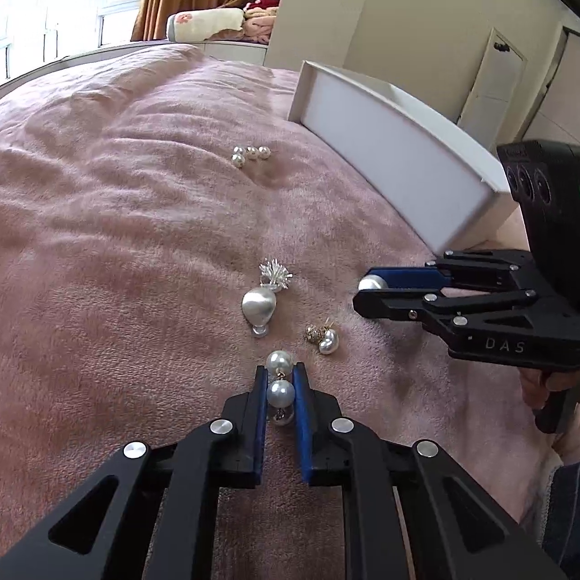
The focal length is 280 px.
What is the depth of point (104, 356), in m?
0.099
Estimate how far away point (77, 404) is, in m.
0.084
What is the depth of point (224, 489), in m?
0.092
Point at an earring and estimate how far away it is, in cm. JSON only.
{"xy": [280, 391], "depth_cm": 11.2}
